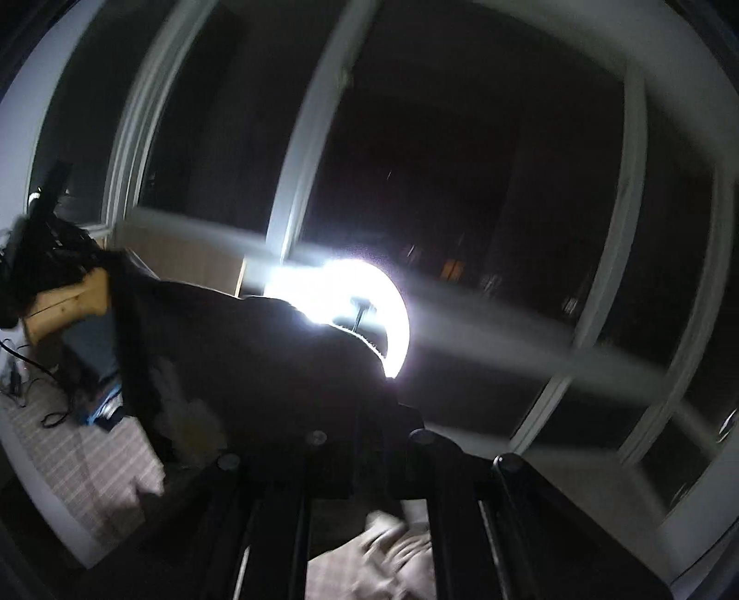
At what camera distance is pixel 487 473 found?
0.063 meters

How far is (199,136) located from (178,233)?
0.323 m

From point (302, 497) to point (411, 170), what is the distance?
0.710 m

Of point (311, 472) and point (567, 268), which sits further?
point (567, 268)

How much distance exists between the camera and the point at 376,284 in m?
0.518

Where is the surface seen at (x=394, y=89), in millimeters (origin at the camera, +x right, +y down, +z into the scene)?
(62, -571, 579)

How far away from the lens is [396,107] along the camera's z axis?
0.596 meters

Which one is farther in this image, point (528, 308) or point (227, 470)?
point (528, 308)

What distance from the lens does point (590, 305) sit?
2.104 ft

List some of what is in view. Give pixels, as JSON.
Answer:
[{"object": "checked carpet", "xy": [78, 443]}, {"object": "blurred cream sweater", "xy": [397, 544]}, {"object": "sweatshirt", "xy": [240, 350]}]

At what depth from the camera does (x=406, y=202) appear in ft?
2.179

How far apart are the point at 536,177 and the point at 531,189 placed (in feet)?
0.137

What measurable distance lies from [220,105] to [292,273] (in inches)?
23.82

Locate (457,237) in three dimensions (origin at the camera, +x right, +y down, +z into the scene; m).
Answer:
(0.216, -0.176, 0.671)

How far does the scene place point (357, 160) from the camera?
25.48 inches

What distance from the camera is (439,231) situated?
0.673m

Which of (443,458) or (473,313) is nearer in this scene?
(443,458)

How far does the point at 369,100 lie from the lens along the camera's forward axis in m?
0.596
